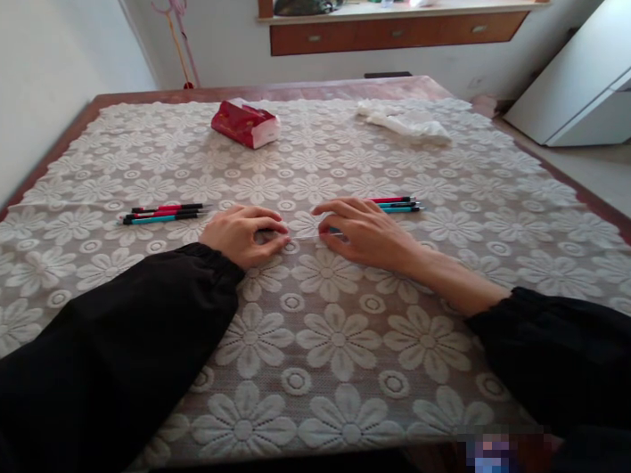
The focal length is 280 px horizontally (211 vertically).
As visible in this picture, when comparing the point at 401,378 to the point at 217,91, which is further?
the point at 217,91

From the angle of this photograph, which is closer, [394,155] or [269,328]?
[269,328]

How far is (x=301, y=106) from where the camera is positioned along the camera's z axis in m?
0.661

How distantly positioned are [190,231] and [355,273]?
250mm

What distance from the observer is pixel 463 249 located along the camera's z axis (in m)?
0.421

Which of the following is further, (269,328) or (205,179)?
(205,179)

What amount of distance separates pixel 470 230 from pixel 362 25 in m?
1.752

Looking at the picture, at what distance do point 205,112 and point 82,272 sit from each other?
1.803 feet

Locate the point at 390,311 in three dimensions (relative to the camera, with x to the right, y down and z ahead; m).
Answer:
(0.085, 0.115, 0.354)

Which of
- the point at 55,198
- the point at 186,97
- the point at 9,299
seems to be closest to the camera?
the point at 9,299

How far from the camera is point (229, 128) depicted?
517 mm

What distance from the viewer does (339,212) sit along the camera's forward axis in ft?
1.206

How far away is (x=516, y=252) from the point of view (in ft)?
1.395

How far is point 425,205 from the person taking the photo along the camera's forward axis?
465 millimetres

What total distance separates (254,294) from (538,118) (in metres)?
2.198

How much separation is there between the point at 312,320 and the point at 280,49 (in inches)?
72.68

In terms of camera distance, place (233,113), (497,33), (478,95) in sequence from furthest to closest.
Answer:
(478,95), (497,33), (233,113)

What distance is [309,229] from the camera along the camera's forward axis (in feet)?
1.367

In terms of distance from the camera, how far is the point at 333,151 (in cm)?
54.3

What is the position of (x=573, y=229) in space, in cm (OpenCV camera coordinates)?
(36.7, -1.6, 46.3)

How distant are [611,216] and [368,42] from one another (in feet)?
5.649

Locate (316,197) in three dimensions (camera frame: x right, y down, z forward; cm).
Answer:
(-0.1, -8.6, 45.8)

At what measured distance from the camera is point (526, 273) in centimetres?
40.8
